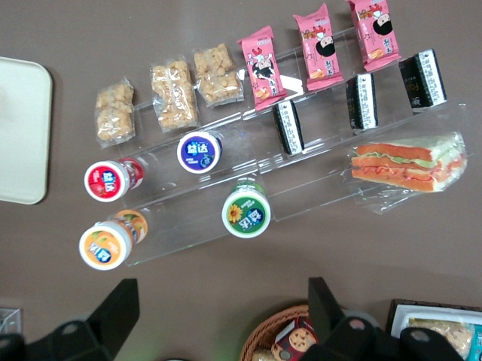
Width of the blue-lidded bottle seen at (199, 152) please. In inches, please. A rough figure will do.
2in
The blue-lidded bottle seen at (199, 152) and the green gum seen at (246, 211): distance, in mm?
109mm
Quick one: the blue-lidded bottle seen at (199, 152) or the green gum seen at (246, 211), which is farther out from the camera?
The blue-lidded bottle
